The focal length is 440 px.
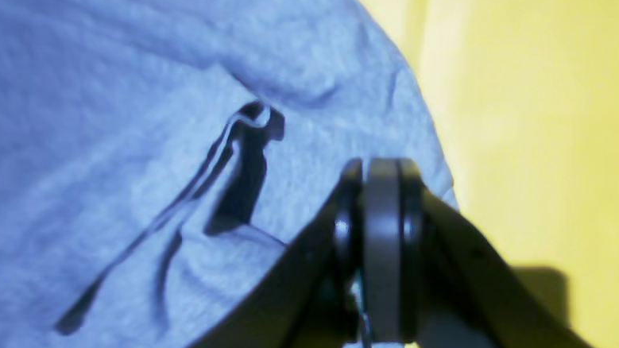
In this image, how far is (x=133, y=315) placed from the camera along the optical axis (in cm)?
23.7

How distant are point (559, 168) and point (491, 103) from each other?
0.055 m

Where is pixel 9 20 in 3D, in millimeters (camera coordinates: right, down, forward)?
(-154, -79, 265)

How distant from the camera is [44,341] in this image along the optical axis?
245mm

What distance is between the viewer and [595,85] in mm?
243

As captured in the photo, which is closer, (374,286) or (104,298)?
(374,286)

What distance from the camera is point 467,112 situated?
251 mm

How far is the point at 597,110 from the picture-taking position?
0.239 meters

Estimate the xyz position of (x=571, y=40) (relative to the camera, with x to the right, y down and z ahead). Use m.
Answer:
(0.162, -0.083, 0.252)

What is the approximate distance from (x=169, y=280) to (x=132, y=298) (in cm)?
1.9

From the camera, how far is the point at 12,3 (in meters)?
0.263

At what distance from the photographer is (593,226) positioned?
0.224 m

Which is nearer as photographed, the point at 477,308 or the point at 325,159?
the point at 477,308

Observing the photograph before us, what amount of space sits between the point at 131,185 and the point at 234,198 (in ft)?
0.163

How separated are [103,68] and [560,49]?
262 mm

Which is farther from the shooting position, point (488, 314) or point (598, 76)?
point (598, 76)

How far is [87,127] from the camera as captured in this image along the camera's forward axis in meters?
0.265

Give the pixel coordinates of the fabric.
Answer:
(75, 119)
